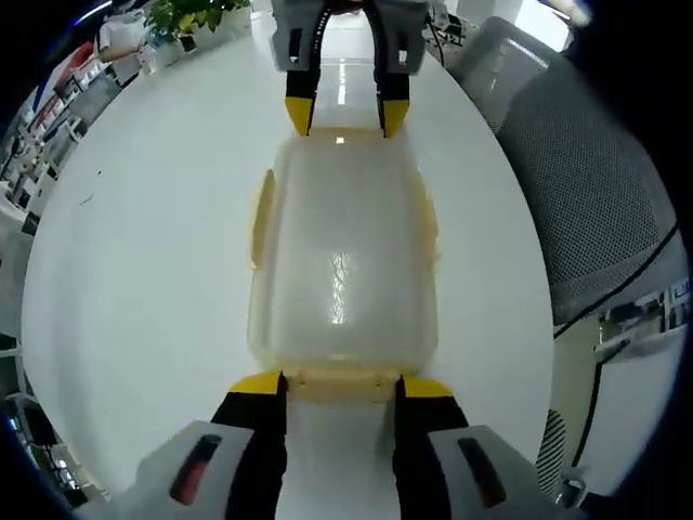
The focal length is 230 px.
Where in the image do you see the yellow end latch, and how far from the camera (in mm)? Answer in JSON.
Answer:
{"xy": [341, 378], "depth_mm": 108}

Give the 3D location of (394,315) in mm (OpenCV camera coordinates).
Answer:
(29, 28, 128)

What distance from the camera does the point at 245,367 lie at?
4.88 inches

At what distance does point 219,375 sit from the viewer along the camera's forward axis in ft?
0.40

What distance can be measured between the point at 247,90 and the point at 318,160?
200mm

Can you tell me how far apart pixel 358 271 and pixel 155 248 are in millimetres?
174

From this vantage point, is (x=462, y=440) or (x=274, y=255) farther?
(x=274, y=255)

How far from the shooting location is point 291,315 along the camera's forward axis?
0.418ft

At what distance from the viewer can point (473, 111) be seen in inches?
8.30

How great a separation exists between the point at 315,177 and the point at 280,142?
6.4 cm

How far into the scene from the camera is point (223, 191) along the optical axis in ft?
0.54

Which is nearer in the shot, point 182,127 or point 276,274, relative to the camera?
point 276,274

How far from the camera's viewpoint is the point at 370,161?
0.533ft

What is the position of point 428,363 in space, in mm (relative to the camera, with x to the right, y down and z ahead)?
(51, 58, 124)

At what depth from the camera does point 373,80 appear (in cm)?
22.1

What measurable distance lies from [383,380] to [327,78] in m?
0.33

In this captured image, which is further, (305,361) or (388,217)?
(388,217)

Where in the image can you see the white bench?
[140, 271]

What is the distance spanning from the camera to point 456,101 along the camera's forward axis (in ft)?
0.71
